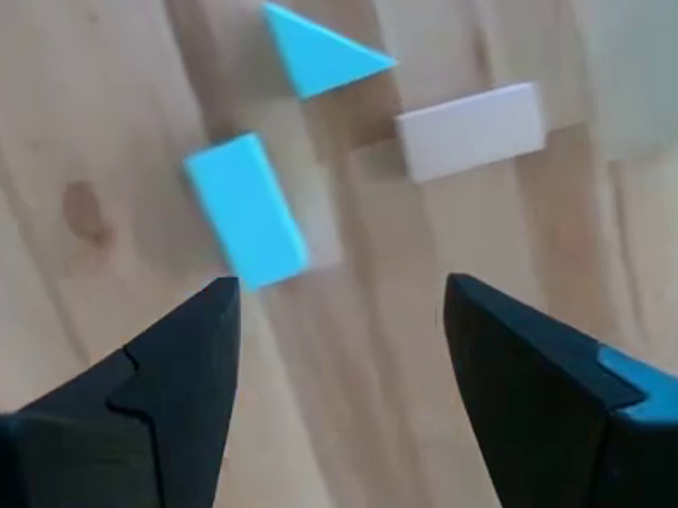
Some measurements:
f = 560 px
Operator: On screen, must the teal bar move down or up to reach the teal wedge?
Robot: up
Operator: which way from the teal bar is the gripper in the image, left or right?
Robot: right
